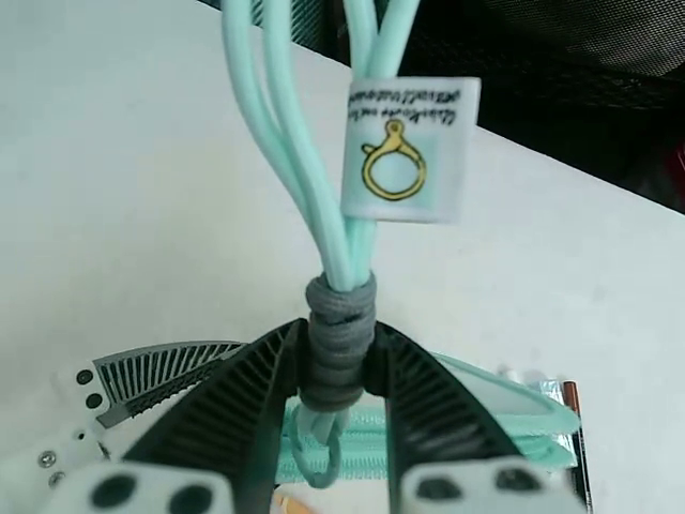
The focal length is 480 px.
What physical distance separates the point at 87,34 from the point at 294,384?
499 mm

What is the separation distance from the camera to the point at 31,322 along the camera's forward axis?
0.361m

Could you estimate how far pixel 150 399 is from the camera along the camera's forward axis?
195 millimetres

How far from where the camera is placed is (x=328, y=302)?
0.120 meters

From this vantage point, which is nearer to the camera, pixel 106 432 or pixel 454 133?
pixel 454 133

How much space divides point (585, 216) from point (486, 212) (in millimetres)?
89

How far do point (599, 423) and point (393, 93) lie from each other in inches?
13.82

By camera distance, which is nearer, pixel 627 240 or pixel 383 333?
pixel 383 333

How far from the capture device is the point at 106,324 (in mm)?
365

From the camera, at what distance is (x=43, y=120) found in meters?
0.430

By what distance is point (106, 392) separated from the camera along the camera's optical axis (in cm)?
18.7

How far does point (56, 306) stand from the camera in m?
0.367

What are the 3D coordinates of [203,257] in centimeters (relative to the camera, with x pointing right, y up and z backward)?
(-12.0, 0.0, -39.2)

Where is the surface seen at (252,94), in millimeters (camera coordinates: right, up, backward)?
(-22, 36, -108)

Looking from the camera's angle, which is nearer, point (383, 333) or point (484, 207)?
point (383, 333)

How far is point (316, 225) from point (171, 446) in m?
0.056

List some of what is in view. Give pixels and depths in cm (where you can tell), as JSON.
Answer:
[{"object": "cord", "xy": [304, 162]}, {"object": "tag", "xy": [408, 149], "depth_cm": 10.4}, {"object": "grey wrap", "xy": [339, 311], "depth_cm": 12.0}]

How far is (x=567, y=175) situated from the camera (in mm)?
444
